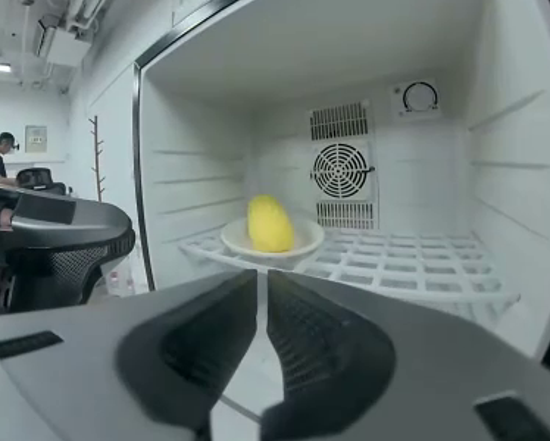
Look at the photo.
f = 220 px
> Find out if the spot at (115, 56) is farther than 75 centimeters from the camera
yep
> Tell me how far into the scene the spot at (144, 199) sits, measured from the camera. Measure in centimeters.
About 25.3 centimeters.
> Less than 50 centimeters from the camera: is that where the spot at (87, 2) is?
nope
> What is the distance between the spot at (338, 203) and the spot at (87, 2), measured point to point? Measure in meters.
Somewhere around 2.827 meters.
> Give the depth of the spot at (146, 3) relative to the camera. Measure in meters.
It's about 1.200 meters away.
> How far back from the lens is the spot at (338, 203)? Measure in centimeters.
Approximately 33.6 centimeters.
